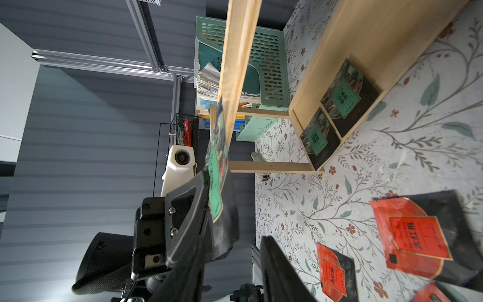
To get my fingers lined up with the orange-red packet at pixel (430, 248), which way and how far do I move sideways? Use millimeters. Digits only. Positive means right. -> 213
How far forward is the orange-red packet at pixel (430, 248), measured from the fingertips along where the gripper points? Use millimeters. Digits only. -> 59
